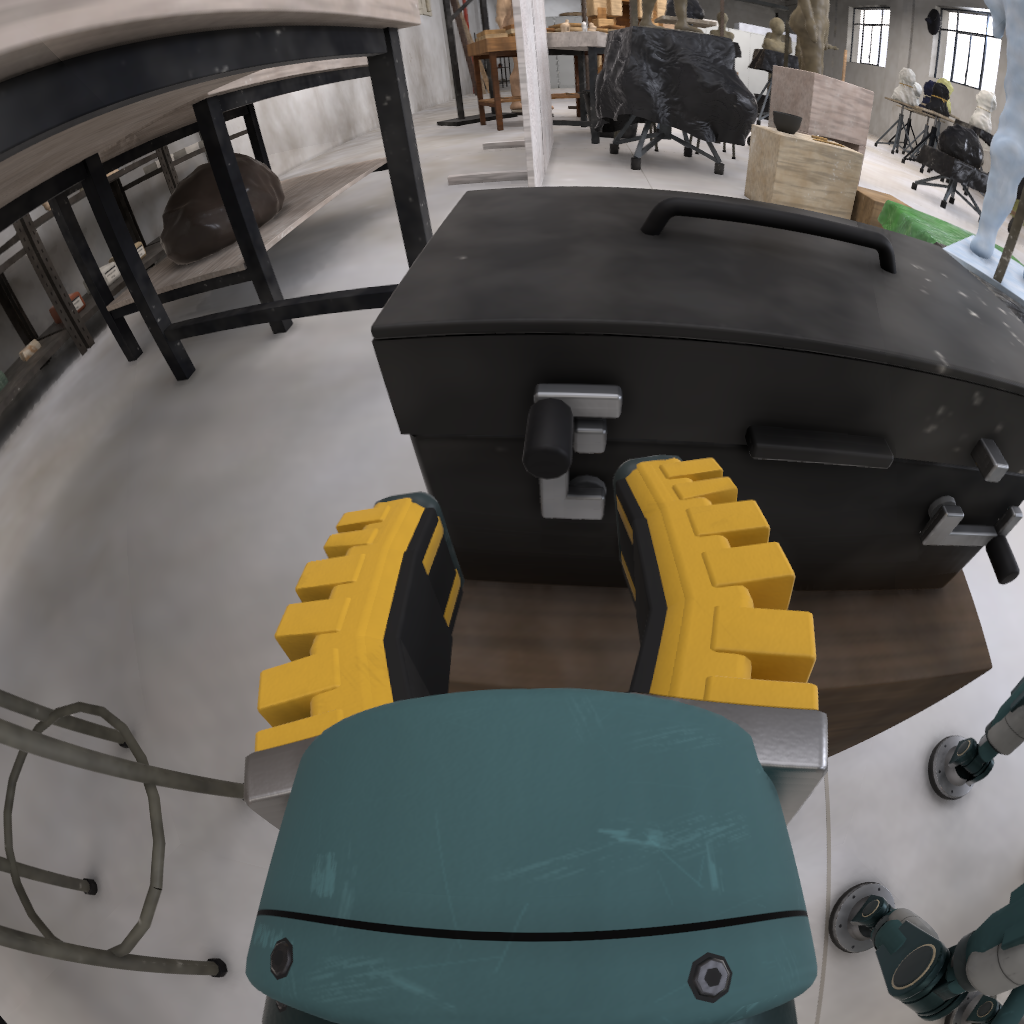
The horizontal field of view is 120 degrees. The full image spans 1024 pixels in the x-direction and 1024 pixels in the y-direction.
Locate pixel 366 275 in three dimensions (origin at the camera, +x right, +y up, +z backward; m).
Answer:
(-0.492, 0.800, -1.479)

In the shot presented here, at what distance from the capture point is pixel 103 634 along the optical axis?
694 mm

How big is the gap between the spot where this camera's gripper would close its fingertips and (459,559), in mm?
170

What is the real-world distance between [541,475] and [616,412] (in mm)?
37

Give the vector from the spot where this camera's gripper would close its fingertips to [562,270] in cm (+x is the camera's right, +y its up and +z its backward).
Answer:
(1.5, 10.7, -6.3)

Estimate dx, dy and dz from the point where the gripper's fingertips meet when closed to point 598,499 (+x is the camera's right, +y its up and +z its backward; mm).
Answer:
(32, 15, -89)

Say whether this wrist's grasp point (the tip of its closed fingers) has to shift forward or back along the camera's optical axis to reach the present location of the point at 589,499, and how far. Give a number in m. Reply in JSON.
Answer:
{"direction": "forward", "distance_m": 0.090}

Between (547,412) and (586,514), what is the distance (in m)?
0.068

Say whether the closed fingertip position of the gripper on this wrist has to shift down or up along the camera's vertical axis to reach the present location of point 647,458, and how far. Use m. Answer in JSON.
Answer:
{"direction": "up", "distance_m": 0.022}

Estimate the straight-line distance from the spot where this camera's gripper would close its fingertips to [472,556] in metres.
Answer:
0.164

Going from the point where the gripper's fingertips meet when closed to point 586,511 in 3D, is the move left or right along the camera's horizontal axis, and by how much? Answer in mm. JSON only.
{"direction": "right", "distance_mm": 28}

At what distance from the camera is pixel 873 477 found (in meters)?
0.189

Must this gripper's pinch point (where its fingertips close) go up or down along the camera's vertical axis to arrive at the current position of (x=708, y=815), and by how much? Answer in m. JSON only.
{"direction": "down", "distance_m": 0.017}

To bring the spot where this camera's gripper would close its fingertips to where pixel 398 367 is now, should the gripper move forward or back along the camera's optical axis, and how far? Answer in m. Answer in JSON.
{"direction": "forward", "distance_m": 0.060}

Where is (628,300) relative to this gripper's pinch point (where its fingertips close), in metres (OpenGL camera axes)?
(0.037, 0.086, -0.044)

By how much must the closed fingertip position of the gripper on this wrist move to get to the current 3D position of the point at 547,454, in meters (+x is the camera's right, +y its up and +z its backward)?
(0.006, 0.028, -0.034)

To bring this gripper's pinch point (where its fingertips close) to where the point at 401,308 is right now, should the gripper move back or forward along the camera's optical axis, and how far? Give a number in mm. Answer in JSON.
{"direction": "forward", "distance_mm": 54}

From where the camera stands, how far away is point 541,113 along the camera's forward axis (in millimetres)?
1940

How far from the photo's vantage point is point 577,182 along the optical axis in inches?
81.28
